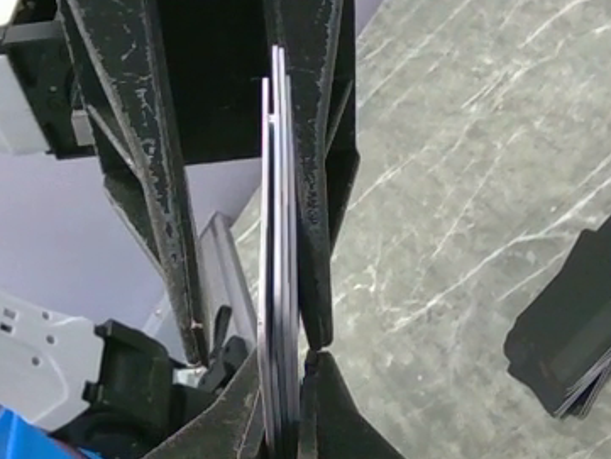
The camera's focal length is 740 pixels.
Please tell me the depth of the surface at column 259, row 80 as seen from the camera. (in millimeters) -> Approximately 195 mm
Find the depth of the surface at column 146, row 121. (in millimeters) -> Approximately 156 mm
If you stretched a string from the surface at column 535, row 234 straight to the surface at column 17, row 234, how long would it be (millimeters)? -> Approximately 551 mm
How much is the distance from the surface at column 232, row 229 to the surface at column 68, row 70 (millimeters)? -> Approximately 488 mm
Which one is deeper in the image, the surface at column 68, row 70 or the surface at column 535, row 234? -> The surface at column 535, row 234
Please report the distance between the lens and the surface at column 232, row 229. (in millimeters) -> Approximately 765 mm
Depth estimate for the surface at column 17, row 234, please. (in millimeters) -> Approximately 760 mm
